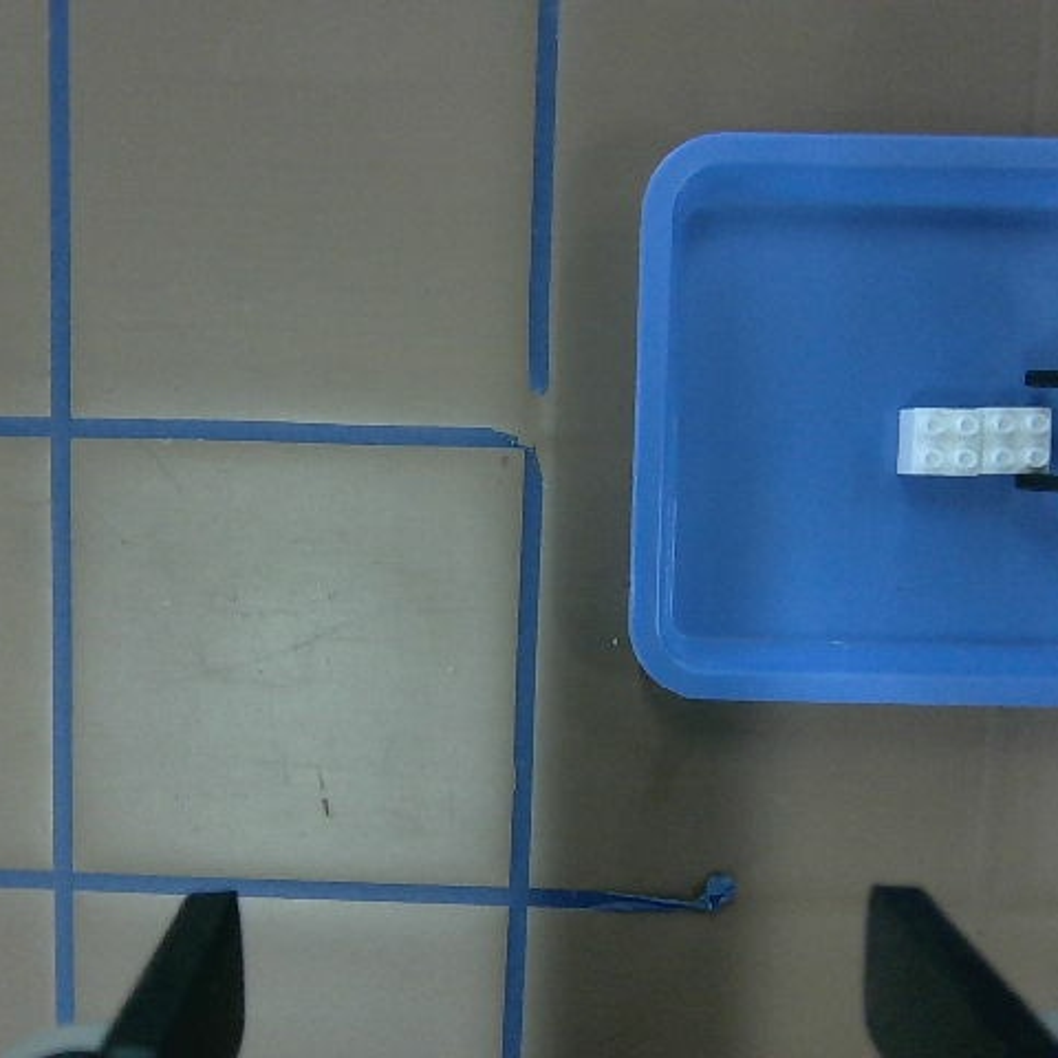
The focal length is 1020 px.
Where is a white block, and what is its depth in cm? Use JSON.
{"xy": [946, 441], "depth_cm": 48.9}
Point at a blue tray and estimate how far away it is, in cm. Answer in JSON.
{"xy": [838, 281], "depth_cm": 50.3}
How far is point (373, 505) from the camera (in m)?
0.520
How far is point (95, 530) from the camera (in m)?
0.525
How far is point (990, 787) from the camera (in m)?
0.526
